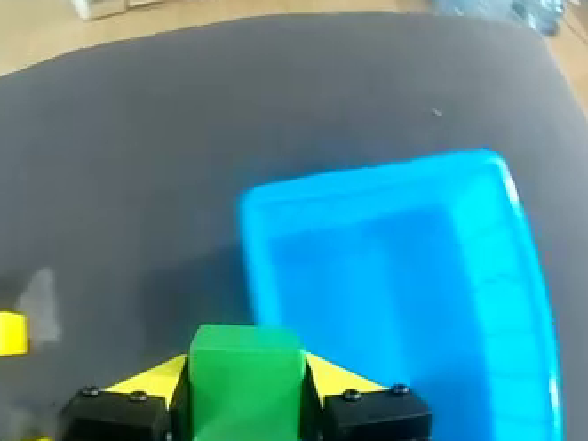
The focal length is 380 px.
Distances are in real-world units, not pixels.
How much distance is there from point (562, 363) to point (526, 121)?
22.9 centimetres

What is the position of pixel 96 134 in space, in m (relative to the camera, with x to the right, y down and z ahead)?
(-0.163, -0.073, 0.278)

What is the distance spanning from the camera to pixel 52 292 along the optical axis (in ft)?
0.77

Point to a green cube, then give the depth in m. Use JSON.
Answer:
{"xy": [244, 399], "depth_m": 0.097}

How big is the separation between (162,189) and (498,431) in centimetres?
31.5

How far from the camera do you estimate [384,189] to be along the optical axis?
0.677 feet

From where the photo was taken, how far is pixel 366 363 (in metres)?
0.23

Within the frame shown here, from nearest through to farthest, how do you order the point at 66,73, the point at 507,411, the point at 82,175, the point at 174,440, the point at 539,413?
the point at 174,440 → the point at 539,413 → the point at 507,411 → the point at 82,175 → the point at 66,73

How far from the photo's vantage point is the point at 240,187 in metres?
0.27

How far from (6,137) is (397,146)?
0.35m

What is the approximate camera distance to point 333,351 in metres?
0.23

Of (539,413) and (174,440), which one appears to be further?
(539,413)

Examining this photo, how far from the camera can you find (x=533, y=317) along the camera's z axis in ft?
0.64

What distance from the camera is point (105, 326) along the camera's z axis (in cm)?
23.2

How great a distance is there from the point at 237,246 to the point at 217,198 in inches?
1.52

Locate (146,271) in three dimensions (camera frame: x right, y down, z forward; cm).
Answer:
(-10.2, 3.6, 24.7)

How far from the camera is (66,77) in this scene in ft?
0.97

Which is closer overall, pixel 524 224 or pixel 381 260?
pixel 524 224
